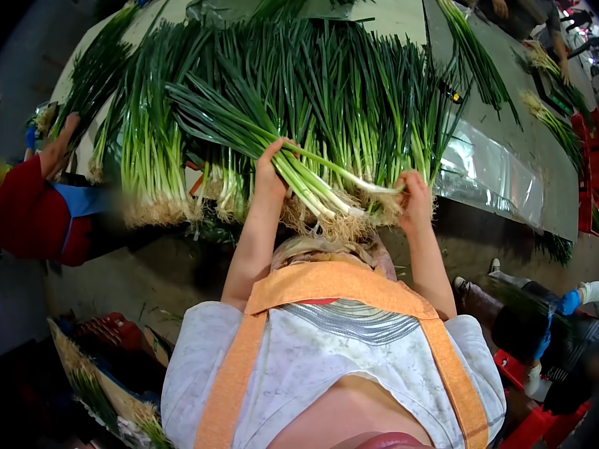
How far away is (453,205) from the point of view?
1.291 meters

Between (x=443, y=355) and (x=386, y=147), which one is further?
(x=386, y=147)

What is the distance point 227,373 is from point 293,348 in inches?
2.78

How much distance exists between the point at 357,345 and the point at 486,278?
110.5cm

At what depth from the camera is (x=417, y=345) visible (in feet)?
0.659

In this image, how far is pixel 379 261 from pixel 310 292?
30.8 centimetres

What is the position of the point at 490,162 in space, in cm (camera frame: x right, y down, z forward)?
(66.2, -21.6, 57.8)

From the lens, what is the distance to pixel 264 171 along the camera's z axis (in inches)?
15.48

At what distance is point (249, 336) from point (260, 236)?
20.3 cm

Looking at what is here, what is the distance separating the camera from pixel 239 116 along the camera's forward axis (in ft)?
1.394

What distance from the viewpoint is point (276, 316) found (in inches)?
9.15

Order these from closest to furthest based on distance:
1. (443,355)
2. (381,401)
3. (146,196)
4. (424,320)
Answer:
(381,401), (443,355), (424,320), (146,196)

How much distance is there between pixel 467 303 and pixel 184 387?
1.664m

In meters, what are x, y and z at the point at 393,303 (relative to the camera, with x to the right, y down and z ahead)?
(0.109, 0.093, 0.243)

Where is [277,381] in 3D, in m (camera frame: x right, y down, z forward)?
(-0.021, 0.142, 0.174)

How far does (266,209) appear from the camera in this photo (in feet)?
1.306

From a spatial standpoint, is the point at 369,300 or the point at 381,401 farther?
the point at 369,300

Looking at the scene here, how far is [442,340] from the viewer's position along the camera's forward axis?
20.0cm

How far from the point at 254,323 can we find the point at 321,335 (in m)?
0.074

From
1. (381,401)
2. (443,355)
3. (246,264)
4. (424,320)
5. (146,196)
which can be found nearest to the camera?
(381,401)

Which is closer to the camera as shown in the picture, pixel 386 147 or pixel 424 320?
pixel 424 320

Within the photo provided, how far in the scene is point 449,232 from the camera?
4.378 ft

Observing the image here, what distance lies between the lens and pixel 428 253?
37.1 cm
